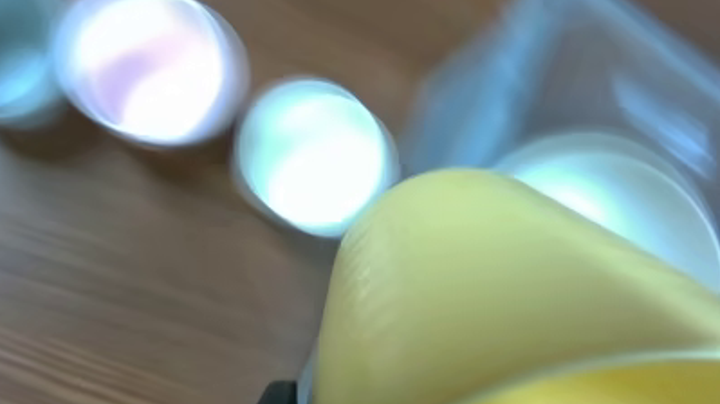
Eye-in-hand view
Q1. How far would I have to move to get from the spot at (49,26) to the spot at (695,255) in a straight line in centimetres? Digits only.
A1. 43.5

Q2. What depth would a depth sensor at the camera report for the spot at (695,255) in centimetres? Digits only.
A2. 40.4

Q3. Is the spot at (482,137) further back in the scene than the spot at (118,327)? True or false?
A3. True.

